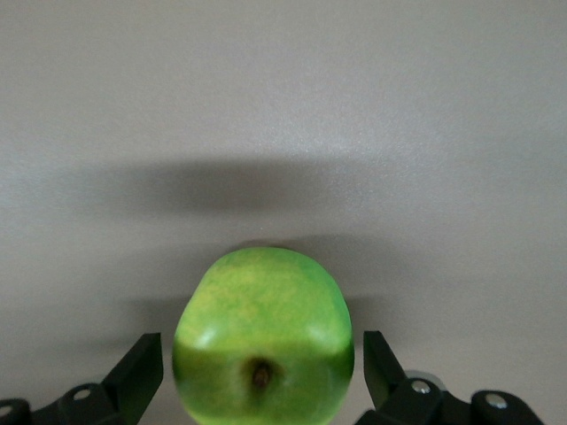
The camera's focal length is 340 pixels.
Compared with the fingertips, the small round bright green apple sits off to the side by 3 millimetres right.
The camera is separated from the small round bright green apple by 125 millimetres.
